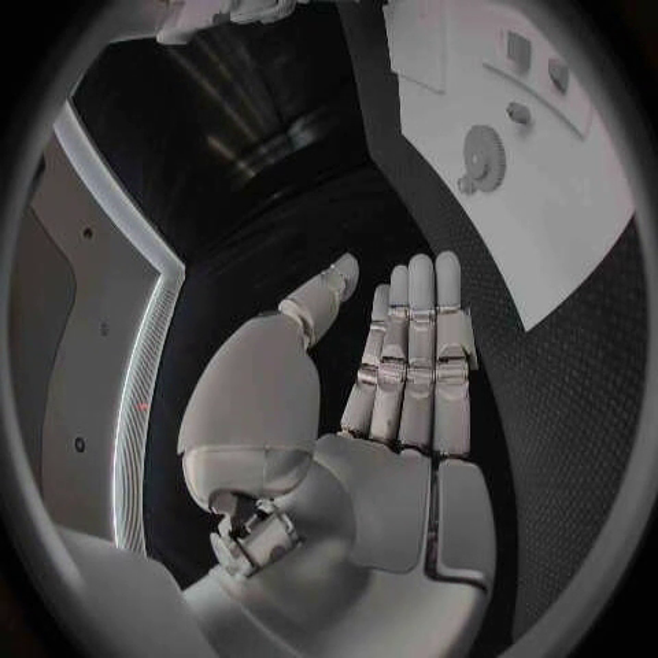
The spot at (x=465, y=289) sits 27 cm from the camera.
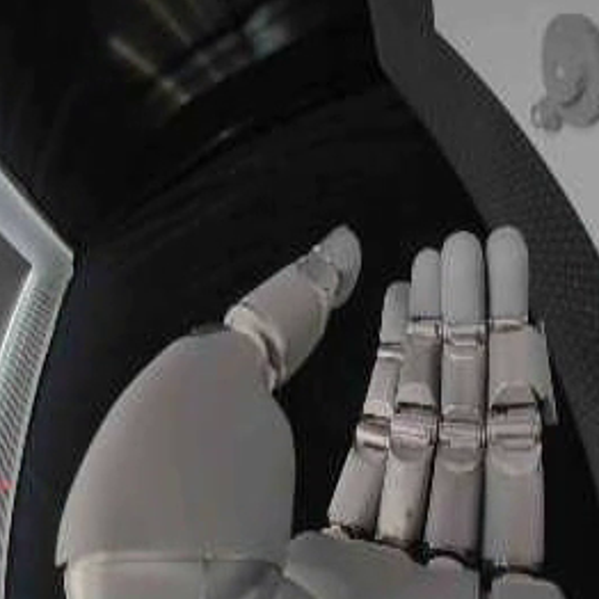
The spot at (x=588, y=332) sits 19 cm from the camera.
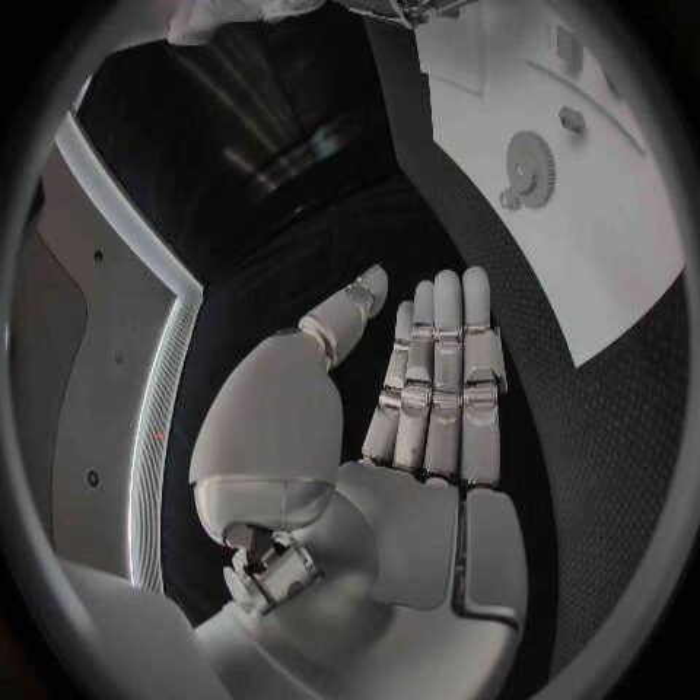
The spot at (x=207, y=366) sits 123 cm from the camera.
